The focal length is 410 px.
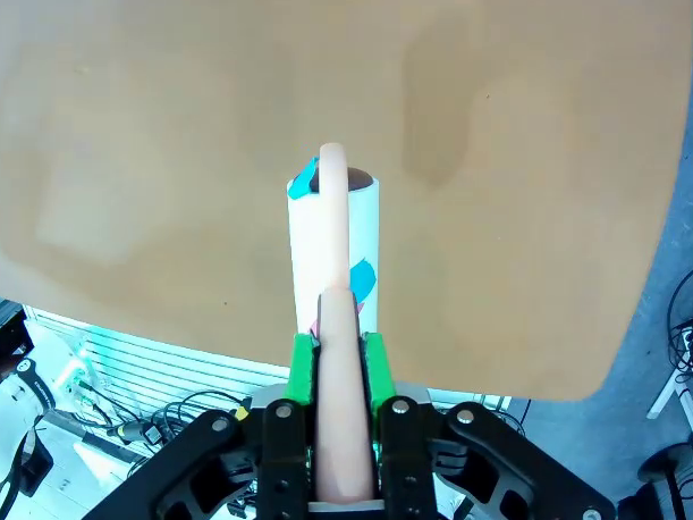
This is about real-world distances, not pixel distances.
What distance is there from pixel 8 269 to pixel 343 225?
74.1 cm

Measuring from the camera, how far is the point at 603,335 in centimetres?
38.1

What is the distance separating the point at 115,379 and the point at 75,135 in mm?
571

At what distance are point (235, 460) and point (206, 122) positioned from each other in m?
0.348

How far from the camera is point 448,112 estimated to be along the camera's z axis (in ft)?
1.051

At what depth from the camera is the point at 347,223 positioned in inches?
6.67

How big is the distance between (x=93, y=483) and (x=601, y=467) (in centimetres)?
342.9

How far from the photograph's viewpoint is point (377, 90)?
32.4cm

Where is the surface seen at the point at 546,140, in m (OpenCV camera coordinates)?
(0.169, -0.102, 0.310)

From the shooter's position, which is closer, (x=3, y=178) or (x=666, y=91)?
(x=666, y=91)

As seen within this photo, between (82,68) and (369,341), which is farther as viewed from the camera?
(82,68)

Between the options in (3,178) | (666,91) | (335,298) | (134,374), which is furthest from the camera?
(134,374)

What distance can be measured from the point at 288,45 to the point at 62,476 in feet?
11.944

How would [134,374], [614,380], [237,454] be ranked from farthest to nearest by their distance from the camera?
[614,380]
[134,374]
[237,454]

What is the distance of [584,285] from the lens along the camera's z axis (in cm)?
36.1

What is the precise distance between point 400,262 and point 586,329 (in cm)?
21.6

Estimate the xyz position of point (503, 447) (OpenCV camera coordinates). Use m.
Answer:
(0.040, 0.048, 0.092)

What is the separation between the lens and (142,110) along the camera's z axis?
37.9cm

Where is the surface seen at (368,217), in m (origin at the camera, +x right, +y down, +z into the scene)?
(0.010, -0.019, 0.186)

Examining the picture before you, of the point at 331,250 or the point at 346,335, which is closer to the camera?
the point at 346,335

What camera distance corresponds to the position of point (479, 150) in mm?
329

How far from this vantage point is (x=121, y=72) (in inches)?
14.27

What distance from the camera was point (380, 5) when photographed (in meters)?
0.289
